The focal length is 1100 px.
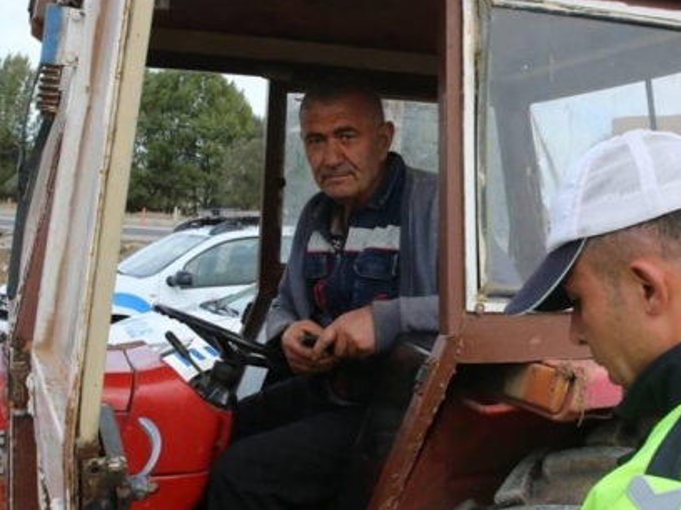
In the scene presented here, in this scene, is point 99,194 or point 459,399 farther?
point 459,399

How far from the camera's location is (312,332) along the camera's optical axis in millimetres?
2604

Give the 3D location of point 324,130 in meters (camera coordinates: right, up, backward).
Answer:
(-0.04, 0.32, -2.91)

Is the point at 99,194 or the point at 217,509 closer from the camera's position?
the point at 99,194

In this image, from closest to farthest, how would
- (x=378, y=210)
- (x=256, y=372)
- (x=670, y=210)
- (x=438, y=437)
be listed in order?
(x=670, y=210) → (x=438, y=437) → (x=378, y=210) → (x=256, y=372)

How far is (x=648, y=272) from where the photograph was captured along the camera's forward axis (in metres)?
1.21

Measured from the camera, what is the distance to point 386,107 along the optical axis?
3.50 m

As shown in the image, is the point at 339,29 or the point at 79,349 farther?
the point at 339,29

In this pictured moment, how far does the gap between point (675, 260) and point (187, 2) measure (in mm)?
1971

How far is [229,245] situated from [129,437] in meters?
8.27

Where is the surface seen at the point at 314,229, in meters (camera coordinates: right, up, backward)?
(-0.07, 0.07, -3.09)

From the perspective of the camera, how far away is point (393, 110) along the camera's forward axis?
3.51 meters

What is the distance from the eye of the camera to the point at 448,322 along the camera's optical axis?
2.12m

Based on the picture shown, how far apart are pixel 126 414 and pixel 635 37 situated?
4.50 feet

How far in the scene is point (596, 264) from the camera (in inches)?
50.0

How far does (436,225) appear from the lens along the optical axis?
2.59 metres

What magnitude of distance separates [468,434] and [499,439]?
0.08 metres

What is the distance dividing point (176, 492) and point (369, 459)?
45cm

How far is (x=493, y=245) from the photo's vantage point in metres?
2.17

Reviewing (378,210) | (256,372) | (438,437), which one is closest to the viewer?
(438,437)

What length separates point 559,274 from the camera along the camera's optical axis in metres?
1.30

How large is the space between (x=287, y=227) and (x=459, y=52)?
168cm

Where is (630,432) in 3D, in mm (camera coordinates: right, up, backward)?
(592, -365, -2207)
